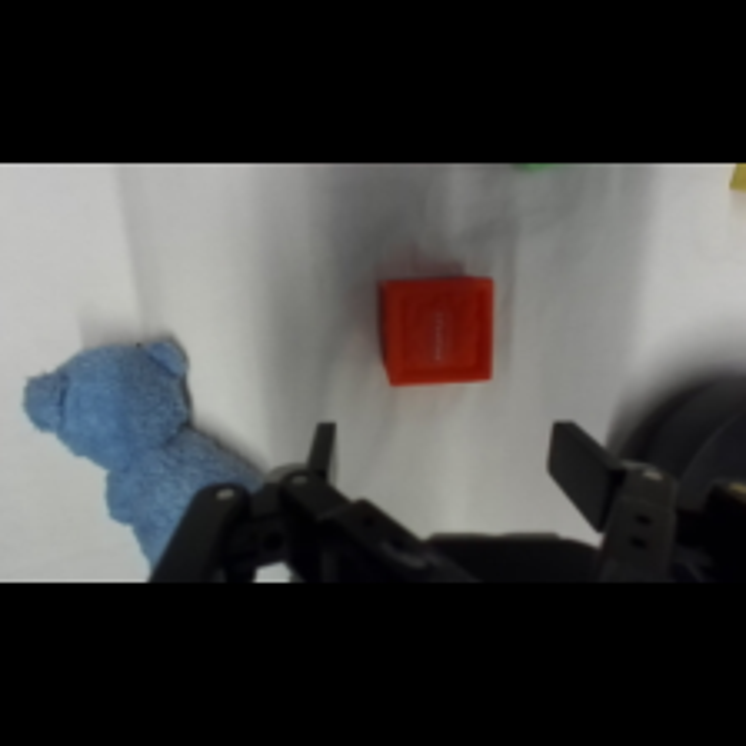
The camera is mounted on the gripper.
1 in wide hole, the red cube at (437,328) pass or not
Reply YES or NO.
NO.
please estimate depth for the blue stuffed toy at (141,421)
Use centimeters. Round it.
23 cm.
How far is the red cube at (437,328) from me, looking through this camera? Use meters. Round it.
0.21 m.
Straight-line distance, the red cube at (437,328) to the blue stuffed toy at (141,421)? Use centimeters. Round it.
17 cm.
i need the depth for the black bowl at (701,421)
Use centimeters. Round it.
23 cm.
